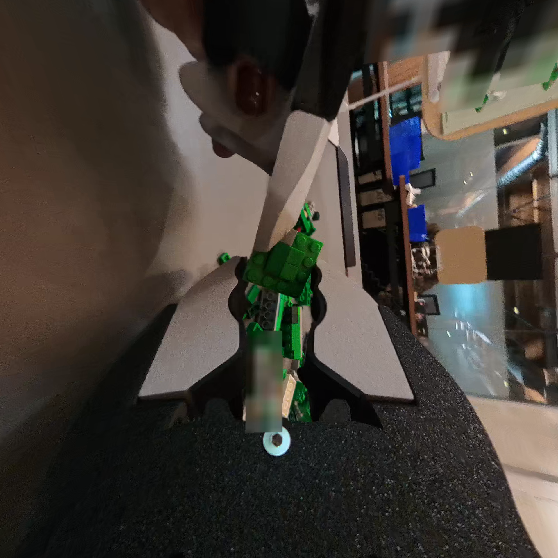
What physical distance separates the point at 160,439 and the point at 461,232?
5.805 ft

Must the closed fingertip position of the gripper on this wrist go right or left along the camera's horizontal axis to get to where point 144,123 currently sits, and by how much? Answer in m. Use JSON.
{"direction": "left", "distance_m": 0.069}

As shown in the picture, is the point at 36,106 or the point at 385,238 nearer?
the point at 36,106

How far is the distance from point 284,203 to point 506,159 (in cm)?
438.8

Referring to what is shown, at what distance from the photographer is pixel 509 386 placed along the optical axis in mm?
3086

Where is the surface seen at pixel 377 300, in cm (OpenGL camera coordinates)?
(93.8, -20.8, -222.0)

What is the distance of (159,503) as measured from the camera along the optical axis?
1.62 inches

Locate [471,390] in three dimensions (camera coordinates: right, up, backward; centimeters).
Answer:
(270.4, -156.7, -328.3)

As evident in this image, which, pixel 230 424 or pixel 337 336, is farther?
pixel 337 336

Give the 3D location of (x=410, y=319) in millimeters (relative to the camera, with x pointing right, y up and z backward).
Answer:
(873, -269, -1553)

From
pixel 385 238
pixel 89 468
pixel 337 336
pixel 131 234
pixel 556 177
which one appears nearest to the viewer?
pixel 89 468

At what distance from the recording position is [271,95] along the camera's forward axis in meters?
0.085

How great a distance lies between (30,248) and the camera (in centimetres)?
8.0

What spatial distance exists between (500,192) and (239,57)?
4.295 meters

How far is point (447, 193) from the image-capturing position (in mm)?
3204

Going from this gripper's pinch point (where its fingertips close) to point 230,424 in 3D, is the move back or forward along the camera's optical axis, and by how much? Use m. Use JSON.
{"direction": "back", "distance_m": 0.091}

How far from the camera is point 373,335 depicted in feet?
0.261

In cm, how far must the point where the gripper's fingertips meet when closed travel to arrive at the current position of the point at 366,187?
204.9

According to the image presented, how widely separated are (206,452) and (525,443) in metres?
4.873

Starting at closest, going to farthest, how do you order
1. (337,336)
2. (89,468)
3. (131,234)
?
(89,468) < (337,336) < (131,234)

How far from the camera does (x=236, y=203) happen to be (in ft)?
0.594

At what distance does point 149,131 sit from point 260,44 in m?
0.078

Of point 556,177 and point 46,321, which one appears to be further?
point 556,177

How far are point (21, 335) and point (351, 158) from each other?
2.182 ft

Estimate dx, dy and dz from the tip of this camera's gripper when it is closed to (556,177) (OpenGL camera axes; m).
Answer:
(3.259, 1.185, -2.610)

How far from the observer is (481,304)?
10.336 feet

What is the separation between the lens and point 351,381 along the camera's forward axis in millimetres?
65
